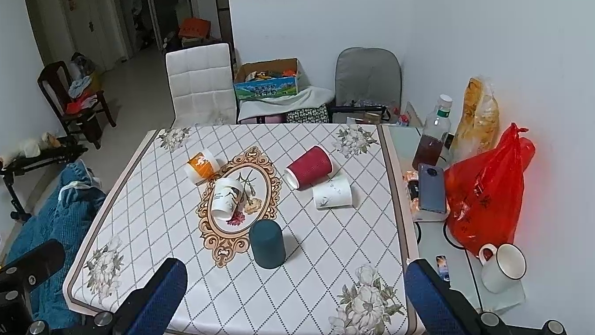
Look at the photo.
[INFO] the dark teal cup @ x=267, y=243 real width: 2.8 inches
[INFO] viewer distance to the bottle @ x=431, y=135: 28.7 inches
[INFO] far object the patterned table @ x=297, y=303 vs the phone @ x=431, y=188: the phone
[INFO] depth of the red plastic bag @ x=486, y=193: 21.1 inches
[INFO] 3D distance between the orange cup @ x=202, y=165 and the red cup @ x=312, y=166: 12.8 inches
